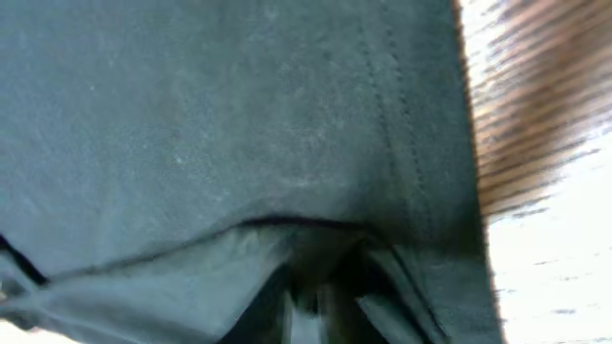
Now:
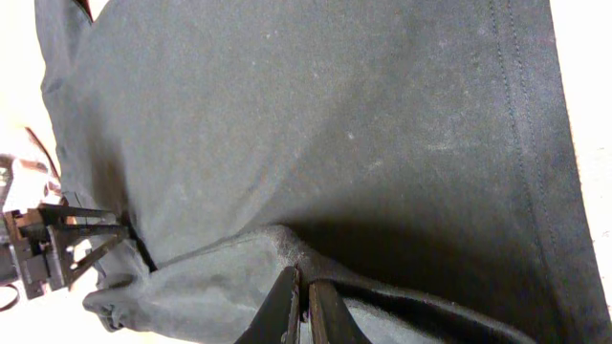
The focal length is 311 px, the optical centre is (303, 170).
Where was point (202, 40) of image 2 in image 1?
out of view
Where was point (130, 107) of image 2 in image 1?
out of view
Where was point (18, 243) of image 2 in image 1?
out of view
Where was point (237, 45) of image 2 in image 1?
out of view
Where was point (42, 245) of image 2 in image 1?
out of view
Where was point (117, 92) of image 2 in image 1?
out of view
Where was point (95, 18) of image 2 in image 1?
out of view
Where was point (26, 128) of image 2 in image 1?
out of view
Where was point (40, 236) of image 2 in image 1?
out of view
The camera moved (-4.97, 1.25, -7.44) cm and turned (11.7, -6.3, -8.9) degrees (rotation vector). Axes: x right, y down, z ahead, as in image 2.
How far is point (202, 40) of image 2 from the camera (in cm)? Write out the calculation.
Match in image 1: out of view, so can't triangulate
Depth ≈ 24.5 cm
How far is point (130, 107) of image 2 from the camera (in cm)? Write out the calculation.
Match in image 1: out of view, so can't triangulate
Depth ≈ 33.4 cm
